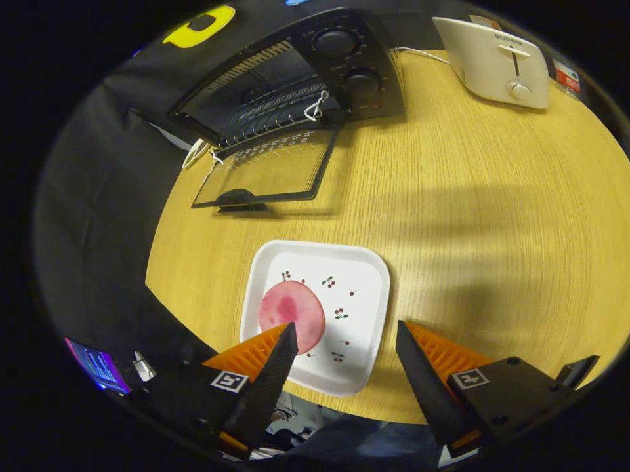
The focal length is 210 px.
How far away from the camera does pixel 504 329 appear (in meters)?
0.10

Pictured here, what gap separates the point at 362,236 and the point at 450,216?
0.273 feet

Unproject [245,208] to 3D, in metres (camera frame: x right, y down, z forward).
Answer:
(-0.090, -0.040, 0.265)

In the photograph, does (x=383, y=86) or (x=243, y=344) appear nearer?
(x=243, y=344)

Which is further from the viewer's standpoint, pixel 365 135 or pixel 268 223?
pixel 268 223

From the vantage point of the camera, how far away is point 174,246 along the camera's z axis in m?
0.44

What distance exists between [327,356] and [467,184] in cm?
22.5

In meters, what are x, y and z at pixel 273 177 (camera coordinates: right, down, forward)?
(-0.059, -0.093, 0.288)

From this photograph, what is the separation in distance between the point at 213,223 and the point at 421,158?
33.3 centimetres

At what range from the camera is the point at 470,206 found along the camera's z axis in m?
0.15

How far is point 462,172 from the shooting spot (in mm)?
158

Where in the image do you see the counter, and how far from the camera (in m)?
(482, 196), 0.143 m

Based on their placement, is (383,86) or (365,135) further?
(365,135)

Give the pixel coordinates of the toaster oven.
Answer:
[291,78]

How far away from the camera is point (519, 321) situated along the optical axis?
0.10 meters

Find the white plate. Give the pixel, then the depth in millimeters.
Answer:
(361, 276), 181 millimeters

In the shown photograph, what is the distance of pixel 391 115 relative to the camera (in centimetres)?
21.9

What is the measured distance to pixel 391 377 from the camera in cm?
13.8

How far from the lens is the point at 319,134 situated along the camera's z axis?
0.713ft

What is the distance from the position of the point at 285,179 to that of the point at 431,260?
207mm
